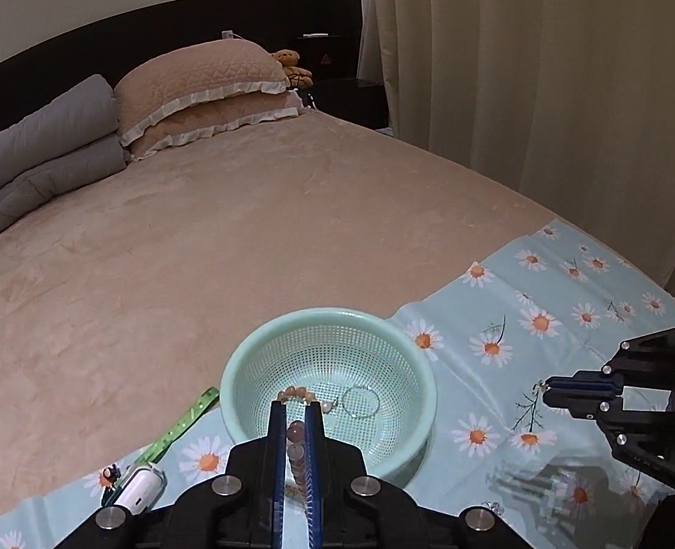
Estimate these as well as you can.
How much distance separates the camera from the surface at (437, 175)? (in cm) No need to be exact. 91 cm
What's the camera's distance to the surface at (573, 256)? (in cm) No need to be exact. 65 cm
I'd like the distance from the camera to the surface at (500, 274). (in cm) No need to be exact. 58 cm
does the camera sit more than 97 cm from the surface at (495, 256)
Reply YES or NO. NO
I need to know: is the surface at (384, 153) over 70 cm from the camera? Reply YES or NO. YES
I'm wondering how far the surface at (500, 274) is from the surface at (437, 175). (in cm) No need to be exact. 41 cm
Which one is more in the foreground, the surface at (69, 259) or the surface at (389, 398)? The surface at (389, 398)
